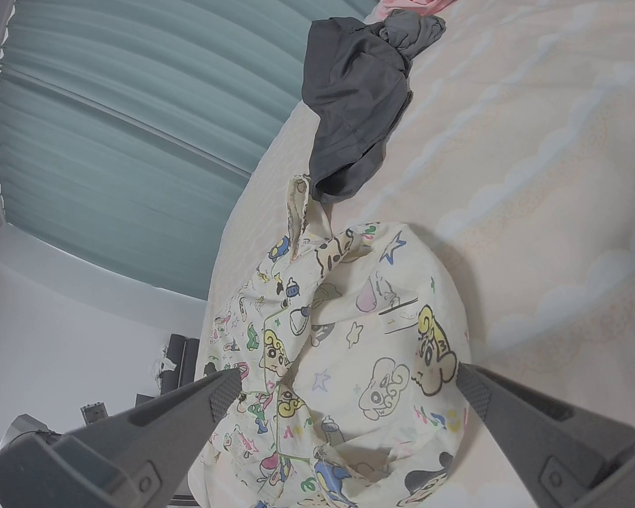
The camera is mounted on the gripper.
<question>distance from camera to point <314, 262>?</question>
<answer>The range from the camera to point <314, 262> is 18.3 cm.</answer>
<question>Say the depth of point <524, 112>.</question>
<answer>Seen from the camera, point <524, 112> lies at a depth of 10.3 cm.</answer>
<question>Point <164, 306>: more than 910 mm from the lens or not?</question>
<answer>Yes.</answer>
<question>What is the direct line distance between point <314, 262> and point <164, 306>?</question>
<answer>The estimated distance from point <164, 306> to point <314, 262> is 265.1 cm.</answer>
